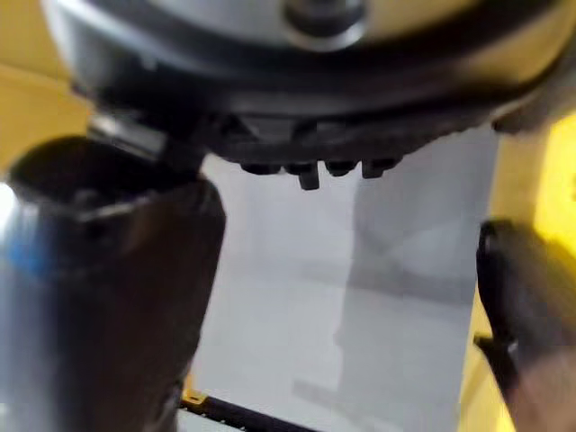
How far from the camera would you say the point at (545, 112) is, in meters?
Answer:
It's 0.073 meters away.
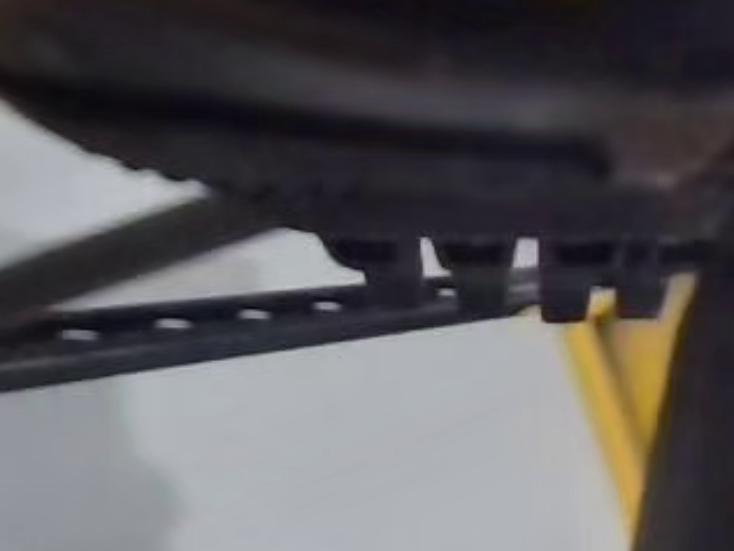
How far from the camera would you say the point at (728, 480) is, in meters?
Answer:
It's 0.044 meters away.
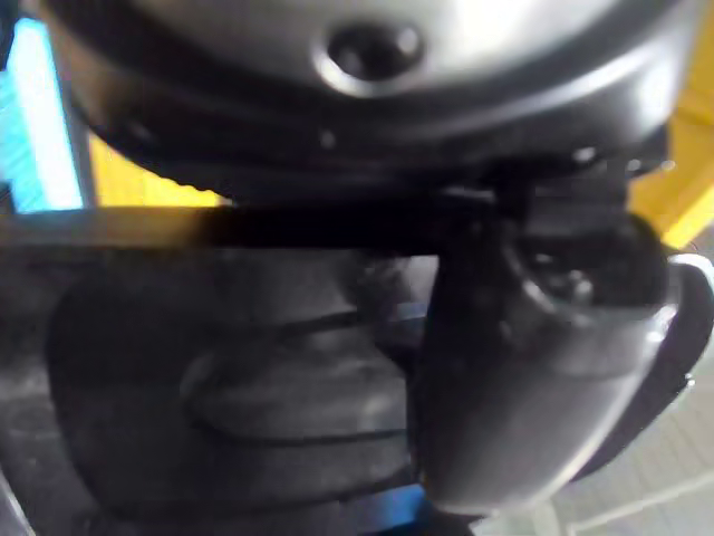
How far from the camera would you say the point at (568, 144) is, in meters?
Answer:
It's 0.049 meters away.
